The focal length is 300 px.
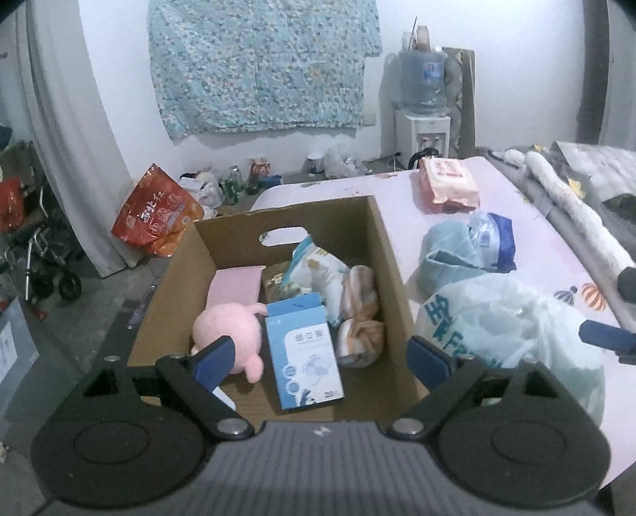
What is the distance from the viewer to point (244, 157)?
1.85 metres

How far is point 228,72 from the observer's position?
1.43 meters

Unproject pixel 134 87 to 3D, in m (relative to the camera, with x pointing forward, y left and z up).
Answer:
(1.212, 1.071, 1.057)

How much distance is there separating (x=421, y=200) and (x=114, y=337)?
729mm

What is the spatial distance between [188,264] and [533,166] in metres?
0.78

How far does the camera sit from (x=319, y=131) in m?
1.80

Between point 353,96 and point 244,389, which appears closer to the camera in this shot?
point 244,389

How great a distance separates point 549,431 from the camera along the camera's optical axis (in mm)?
45

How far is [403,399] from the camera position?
255 mm

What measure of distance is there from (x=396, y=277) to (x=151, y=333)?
0.28 meters

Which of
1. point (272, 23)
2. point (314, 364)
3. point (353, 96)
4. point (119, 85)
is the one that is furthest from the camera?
point (353, 96)

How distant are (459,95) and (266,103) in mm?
1219

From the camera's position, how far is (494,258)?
42.1 cm

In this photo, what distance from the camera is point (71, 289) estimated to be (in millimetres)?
1299

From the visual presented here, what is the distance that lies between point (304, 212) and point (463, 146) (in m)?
1.80

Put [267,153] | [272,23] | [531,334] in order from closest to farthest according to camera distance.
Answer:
[531,334] < [272,23] < [267,153]

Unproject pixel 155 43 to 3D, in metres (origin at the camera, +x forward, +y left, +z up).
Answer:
(1.223, 1.039, 1.434)

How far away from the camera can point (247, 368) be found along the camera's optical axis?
32.6 cm

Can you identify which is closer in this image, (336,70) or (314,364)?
(314,364)

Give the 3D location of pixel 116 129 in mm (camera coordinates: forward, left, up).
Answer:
(1085, 1009, 703)

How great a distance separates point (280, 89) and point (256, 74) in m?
0.18

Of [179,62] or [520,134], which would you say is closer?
[179,62]

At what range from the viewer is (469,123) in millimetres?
1627
